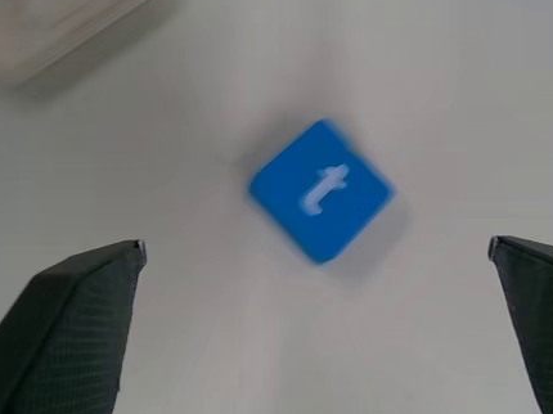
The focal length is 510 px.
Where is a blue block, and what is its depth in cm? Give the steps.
Location: (318, 188)
Endpoints: (284, 151), (359, 231)
Size in pixels = sqrt((359 - 284)^2 + (231 - 151)^2) = 110 px
True size ≈ 3.5 cm
Distance from the camera = focal length * true size / size in pixels = 510 * 3.5 / 110 = 16.2 cm
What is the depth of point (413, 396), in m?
0.166
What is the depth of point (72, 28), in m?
0.176
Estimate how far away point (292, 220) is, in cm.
16.2
